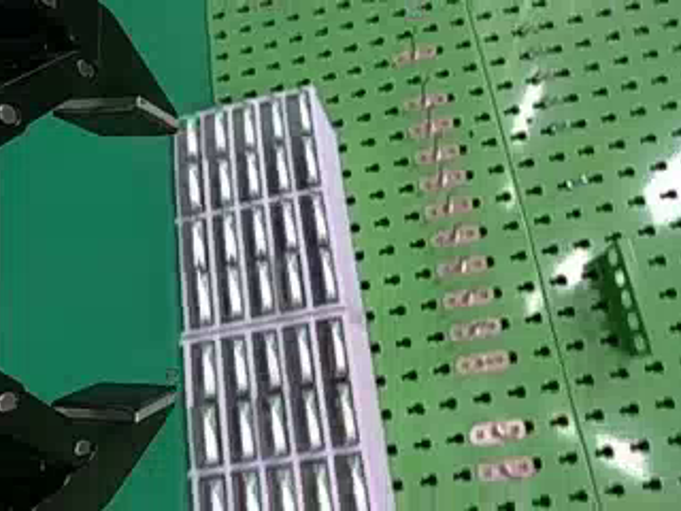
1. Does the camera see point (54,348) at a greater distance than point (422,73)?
no
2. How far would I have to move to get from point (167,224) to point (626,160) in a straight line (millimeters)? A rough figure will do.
701 mm
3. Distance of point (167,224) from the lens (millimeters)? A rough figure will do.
647 mm
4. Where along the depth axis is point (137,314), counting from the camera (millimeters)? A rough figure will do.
545 mm
